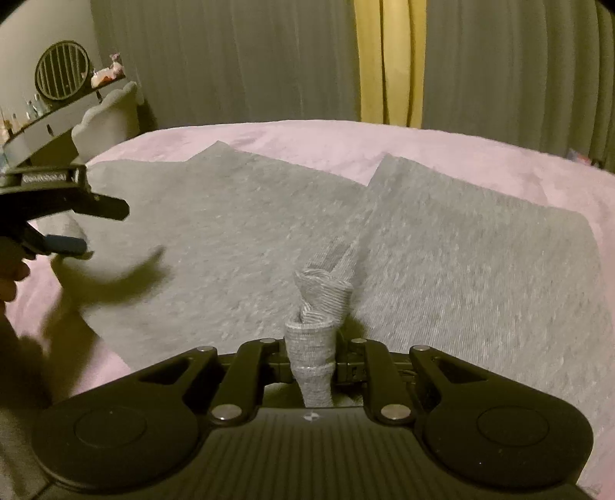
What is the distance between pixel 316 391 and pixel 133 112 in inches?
69.32

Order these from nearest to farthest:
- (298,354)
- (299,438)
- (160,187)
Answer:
(299,438) < (298,354) < (160,187)

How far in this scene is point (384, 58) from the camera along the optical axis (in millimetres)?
927

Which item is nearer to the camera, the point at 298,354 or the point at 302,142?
the point at 298,354

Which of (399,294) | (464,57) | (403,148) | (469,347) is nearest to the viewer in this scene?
(469,347)

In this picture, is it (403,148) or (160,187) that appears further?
(403,148)

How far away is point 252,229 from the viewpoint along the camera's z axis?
240mm

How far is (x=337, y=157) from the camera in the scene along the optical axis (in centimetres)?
37.6

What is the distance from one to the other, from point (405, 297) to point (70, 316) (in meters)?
0.277

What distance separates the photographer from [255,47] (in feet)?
3.429

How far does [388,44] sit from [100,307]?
48.50 inches

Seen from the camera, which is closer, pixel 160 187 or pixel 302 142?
pixel 160 187

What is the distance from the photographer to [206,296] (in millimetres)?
189

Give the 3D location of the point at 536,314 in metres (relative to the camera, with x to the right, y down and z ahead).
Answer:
(0.146, 0.035, 0.144)

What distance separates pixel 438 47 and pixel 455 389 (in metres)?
1.260

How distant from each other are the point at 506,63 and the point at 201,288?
51.51 inches

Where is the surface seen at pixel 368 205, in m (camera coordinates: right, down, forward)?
(0.049, -0.049, 0.247)

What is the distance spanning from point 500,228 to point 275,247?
0.630 feet

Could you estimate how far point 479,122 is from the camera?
97.2cm

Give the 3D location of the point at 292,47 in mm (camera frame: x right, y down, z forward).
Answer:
(-87, -941, 1012)

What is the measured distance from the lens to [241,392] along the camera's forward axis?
65 mm

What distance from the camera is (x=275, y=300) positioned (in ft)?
0.600

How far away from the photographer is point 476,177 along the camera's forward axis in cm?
32.5
